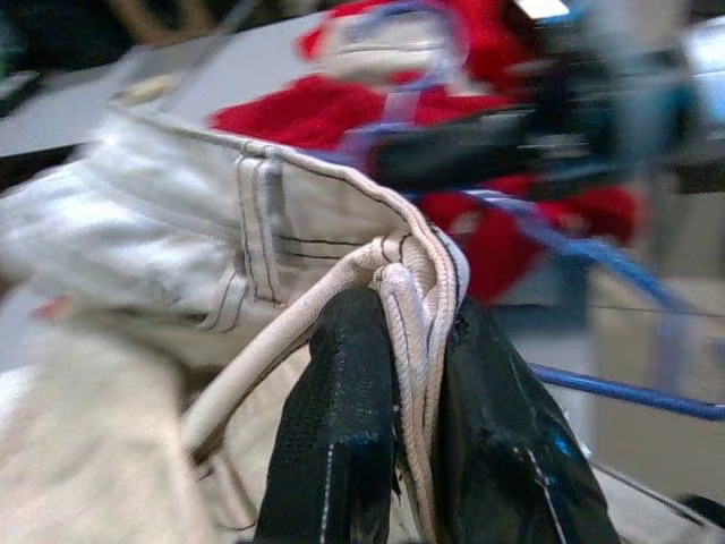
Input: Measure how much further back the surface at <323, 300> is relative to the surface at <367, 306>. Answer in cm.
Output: 2.7
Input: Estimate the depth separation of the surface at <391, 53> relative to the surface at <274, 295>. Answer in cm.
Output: 33.6
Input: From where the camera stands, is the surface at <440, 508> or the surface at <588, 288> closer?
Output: surface at <440, 508>
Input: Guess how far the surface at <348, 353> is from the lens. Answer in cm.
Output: 6.5
